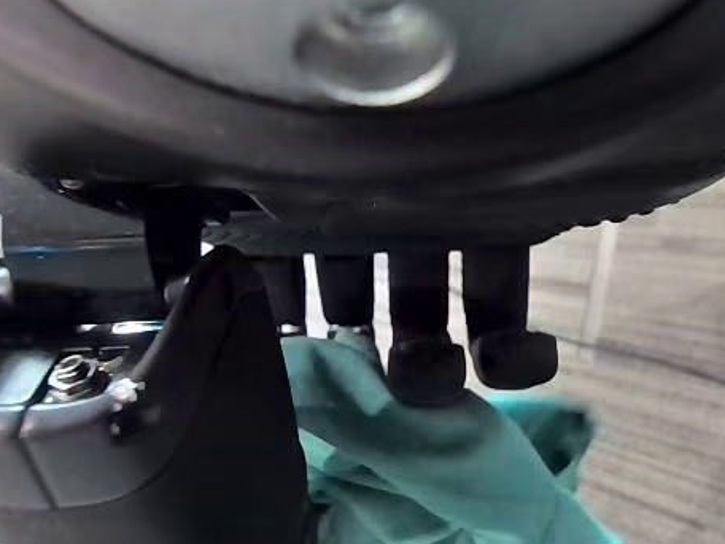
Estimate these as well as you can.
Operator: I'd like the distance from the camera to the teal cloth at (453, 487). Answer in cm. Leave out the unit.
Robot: 10.5
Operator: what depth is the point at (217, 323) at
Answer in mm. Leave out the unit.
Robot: 63
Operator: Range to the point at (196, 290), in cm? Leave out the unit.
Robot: 6.1
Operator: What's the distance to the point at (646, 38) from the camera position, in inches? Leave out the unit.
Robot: 2.1
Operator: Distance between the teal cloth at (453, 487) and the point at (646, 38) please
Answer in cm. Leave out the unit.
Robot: 8.9
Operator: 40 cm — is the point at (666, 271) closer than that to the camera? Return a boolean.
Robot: false
